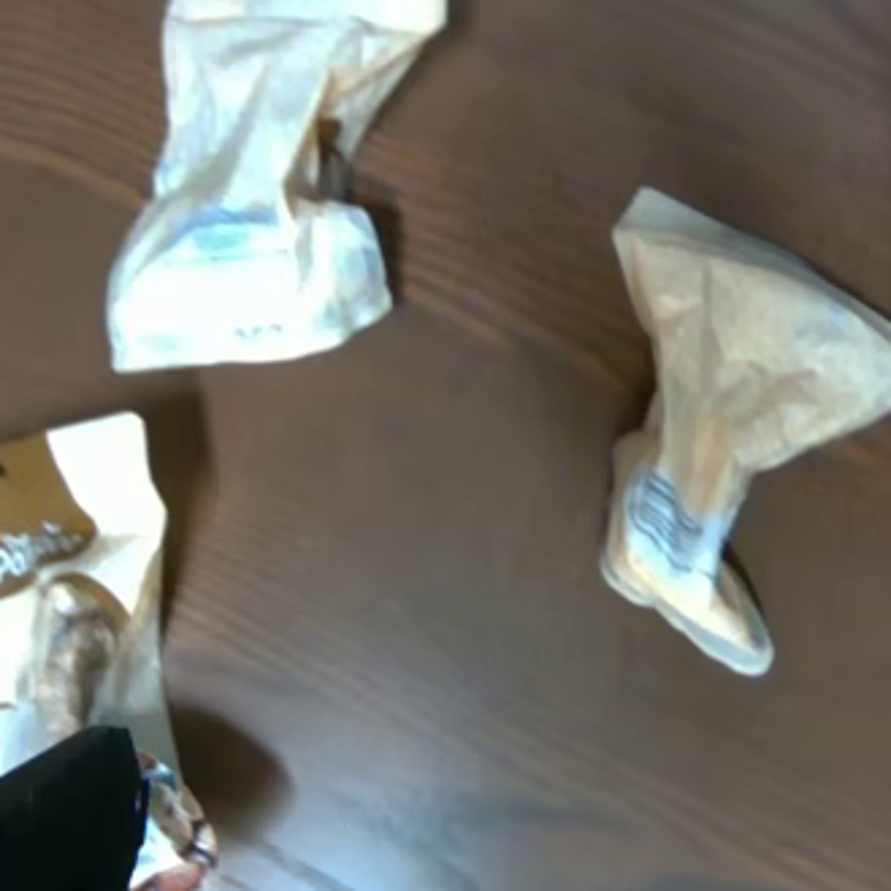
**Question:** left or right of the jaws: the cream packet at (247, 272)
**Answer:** left

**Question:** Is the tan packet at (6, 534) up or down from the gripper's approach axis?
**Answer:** down

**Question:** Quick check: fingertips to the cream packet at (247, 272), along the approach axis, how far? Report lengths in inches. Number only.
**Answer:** 11.9

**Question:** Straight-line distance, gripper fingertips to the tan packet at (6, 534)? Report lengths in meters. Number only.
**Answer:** 0.360

